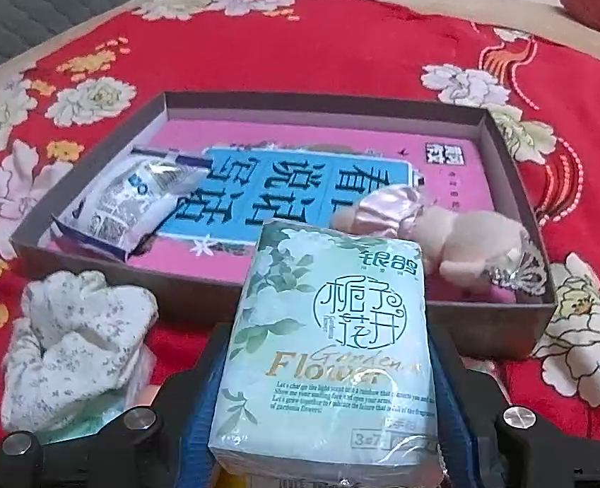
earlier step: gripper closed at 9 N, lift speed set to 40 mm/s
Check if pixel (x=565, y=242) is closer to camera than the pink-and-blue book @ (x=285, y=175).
Yep.
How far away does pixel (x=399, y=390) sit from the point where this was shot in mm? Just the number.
96
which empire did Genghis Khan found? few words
The Mongol Empire
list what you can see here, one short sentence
A tissue pack in the gripper, a shallow box holding a plush toy and a small plastic packet, a scrunchie, and a red floral cloth.
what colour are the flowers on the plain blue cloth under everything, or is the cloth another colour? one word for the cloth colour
Red
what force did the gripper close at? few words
9 N
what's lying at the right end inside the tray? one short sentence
It's a small pale pink plush toy with a silvery crown-like piece.
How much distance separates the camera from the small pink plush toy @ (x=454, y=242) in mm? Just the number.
203
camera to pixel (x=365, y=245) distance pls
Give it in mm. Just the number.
130
